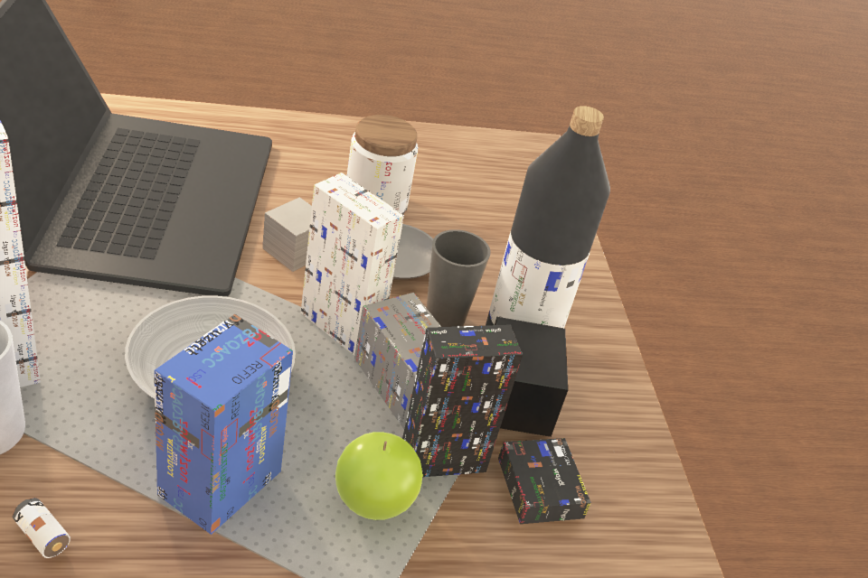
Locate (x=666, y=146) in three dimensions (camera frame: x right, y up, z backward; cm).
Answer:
(78.3, 47.9, -328.9)

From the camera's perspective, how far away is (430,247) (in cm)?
124.1

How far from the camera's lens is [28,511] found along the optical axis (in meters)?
0.845

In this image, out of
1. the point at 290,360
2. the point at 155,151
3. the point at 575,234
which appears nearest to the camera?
the point at 290,360

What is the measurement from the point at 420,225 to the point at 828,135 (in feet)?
8.906

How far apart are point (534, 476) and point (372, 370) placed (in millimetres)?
211

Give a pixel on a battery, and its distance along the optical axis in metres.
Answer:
(41, 527), 0.835 metres

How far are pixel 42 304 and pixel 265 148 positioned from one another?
1.323 feet

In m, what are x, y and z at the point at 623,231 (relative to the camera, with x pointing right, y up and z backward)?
(0.554, 0.168, -2.862)

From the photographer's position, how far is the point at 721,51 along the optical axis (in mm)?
3964

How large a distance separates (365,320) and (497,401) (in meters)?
0.190

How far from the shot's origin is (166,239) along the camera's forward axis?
116.9 centimetres

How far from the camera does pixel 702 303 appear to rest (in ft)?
8.727

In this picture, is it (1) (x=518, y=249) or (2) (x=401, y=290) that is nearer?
(1) (x=518, y=249)

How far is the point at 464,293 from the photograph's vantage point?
1097 mm

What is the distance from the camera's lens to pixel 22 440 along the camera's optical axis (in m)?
0.932

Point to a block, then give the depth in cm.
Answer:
(287,233), 115.7 cm

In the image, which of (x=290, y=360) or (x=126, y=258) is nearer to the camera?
(x=290, y=360)

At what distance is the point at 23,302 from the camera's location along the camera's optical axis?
0.913 m
